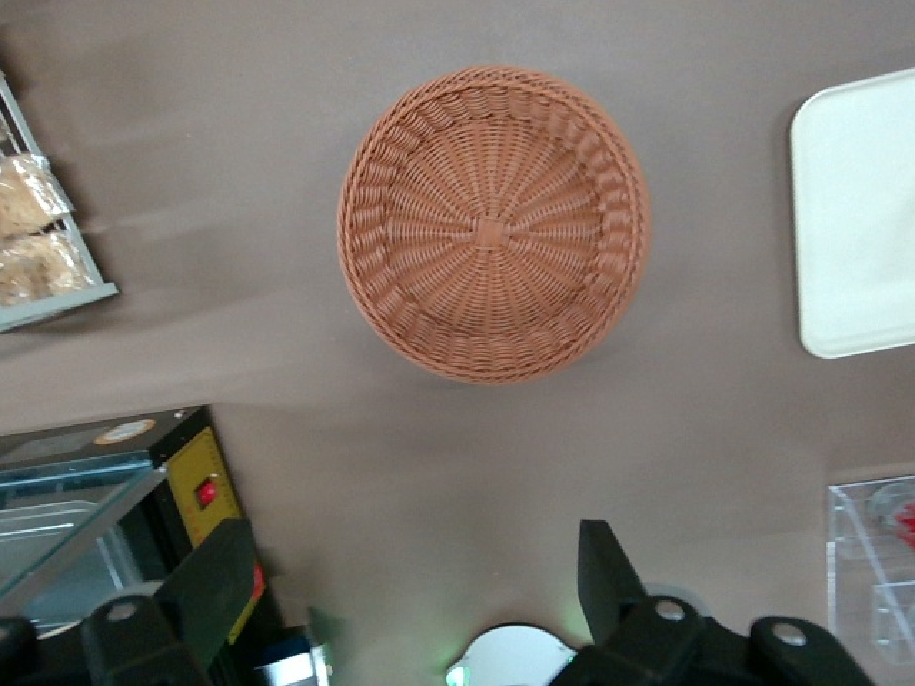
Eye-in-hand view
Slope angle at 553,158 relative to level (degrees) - 2 degrees
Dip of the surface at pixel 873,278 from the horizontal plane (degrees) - 1 degree
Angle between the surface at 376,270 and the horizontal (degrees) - 54 degrees
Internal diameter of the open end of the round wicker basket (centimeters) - 27.5 cm
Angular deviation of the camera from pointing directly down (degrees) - 17 degrees
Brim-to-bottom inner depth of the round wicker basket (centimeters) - 4.6 cm
